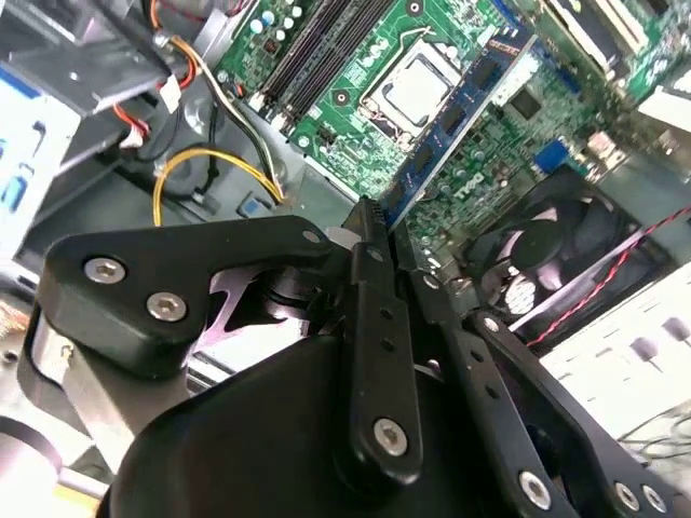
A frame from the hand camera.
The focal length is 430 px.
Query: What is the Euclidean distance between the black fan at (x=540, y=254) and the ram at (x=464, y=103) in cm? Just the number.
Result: 13.8
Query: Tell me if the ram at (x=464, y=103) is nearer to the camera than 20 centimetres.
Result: yes
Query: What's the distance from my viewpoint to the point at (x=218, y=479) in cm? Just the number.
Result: 5.6
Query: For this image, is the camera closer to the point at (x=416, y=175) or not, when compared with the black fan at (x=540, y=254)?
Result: yes
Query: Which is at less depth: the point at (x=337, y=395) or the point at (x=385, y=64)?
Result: point at (x=337, y=395)
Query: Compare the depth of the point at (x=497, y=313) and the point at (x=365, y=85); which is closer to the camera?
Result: point at (x=497, y=313)
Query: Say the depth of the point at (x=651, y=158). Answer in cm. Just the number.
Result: 26.4
